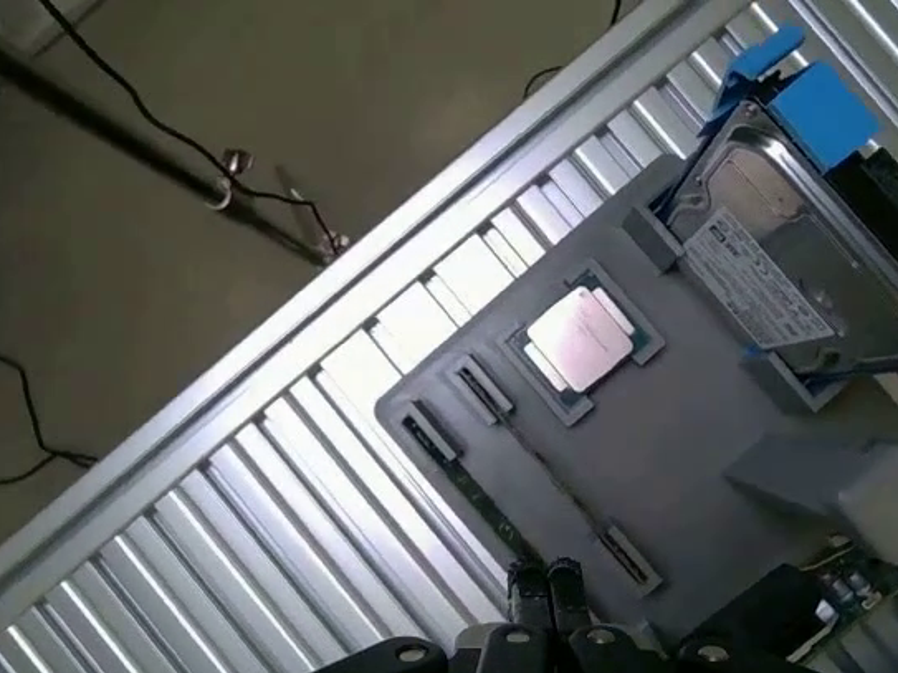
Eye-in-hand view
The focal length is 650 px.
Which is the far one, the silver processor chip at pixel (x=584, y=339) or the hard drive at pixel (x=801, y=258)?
The silver processor chip is deeper.
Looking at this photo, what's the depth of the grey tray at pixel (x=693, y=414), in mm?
Its depth is about 328 mm.
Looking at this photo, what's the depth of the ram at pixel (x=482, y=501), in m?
It's 0.323 m away.
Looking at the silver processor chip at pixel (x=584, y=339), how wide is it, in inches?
Around 1.9 in, I'd say.
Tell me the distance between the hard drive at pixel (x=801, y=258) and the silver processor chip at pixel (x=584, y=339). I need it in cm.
Just about 12.0 cm.
